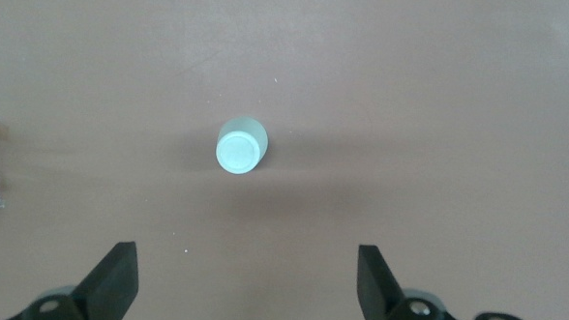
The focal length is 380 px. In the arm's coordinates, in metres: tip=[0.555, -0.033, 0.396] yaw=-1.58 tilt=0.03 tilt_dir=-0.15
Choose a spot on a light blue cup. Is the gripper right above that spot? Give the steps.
Light blue cup: at (242, 137)
Spot straight below the gripper: (265, 137)
Offset right in the image ≈ -0.028 m
Offset up in the image ≈ 0.009 m
Image right, in the arm's axes = (cos(yaw), sin(yaw)) = (cos(-1.58), sin(-1.58)) = (-0.009, -1.000)
Image up, in the arm's axes = (-sin(yaw), cos(yaw)) = (1.000, -0.009)
Move = offset right * image right + offset up * image up = -0.028 * (-0.009, -1.000) + 0.009 * (1.000, -0.009) = (0.009, 0.028) m
New position = tip + move = (0.555, -0.033) + (0.009, 0.028) = (0.564, -0.005) m
Distance to move = sqrt(0.009^2 + 0.028^2) = 0.029 m
Lined up (within 0.02 m)? 0.029 >= 0.02, so no
